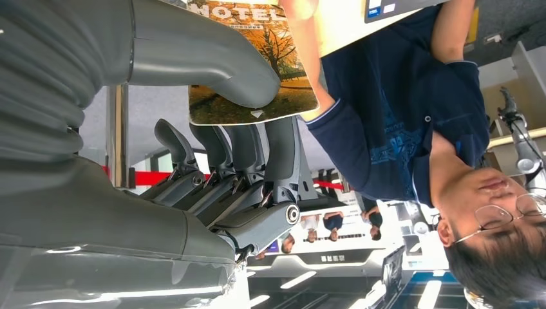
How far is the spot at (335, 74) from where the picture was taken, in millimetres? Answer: approximately 538 millimetres
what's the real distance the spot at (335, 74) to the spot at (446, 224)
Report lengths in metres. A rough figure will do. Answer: approximately 0.33 metres
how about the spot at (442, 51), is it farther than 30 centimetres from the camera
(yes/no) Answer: yes
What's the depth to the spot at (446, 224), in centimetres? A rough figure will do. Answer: approximately 44 centimetres
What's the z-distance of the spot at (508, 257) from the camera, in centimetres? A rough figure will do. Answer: approximately 37 centimetres
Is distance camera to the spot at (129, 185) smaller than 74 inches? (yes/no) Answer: yes
